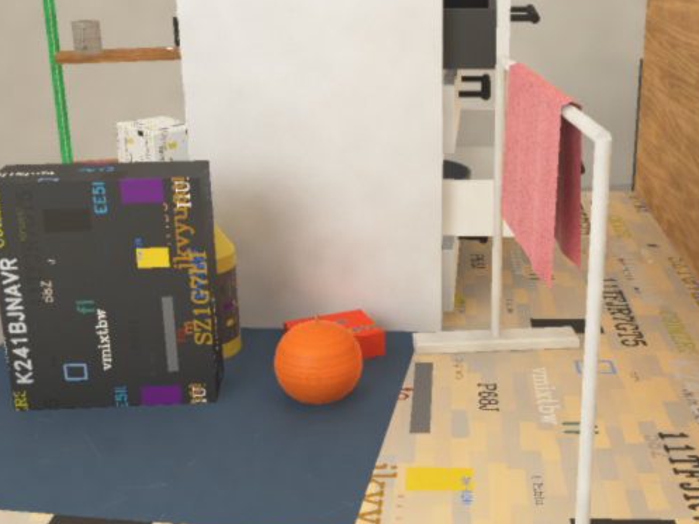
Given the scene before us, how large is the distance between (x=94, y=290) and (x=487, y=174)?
1.793 feet

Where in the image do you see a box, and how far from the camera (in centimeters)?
(106, 283), 81.9 centimeters

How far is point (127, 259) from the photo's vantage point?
2.665 feet

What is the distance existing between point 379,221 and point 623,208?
22.45 inches

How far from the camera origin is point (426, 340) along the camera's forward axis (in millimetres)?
937

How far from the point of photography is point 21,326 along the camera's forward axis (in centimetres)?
83.0

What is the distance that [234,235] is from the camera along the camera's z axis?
38.63 inches

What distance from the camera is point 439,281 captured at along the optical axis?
0.97m

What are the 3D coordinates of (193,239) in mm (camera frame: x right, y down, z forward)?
(-127, -19, 808)

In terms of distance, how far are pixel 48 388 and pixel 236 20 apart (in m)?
0.37

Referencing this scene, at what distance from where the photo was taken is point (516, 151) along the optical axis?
29.67 inches

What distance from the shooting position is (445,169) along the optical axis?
43.05 inches

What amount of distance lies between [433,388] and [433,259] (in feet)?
0.49

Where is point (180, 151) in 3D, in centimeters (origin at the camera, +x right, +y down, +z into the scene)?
(-19.7, -13.0, 115.2)

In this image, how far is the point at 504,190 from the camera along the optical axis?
803 millimetres
